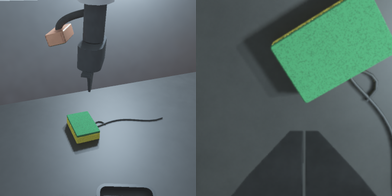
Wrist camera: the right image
As for the sponge at <335, 45> and the spot at pixel <369, 180>, the farther away is the spot at pixel <369, 180>.
As for the spot at pixel <242, 71> and the spot at pixel <219, 178>, the farther away is the spot at pixel <219, 178>.
As far as I can tell, the spot at pixel <308, 127> is 28.0 cm from the camera.
The direct distance between the spot at pixel <308, 127> and the sponge at <335, 45> works out to 9.7 cm.
The distance from the camera to the spot at pixel <372, 133> is 28.2 cm.
